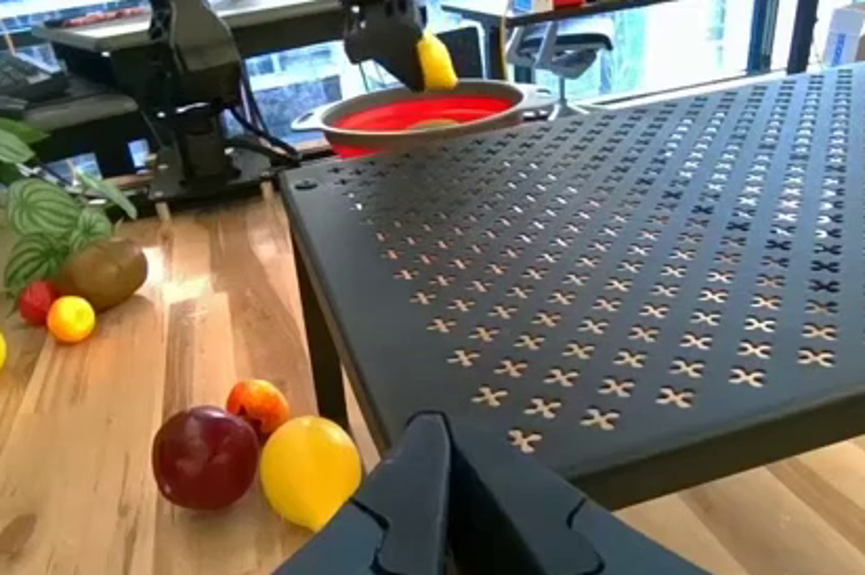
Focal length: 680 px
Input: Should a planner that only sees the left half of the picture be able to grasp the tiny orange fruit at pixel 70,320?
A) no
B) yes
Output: B
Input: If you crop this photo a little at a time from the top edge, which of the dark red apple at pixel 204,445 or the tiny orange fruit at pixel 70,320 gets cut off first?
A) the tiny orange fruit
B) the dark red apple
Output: A
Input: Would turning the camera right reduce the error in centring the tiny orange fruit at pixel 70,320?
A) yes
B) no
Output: B
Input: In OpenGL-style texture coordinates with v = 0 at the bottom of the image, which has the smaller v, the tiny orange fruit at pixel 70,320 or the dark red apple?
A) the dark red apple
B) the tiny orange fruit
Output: A
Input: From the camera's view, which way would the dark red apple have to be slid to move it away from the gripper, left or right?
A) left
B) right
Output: A
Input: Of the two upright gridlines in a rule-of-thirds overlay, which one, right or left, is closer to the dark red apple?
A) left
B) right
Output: A
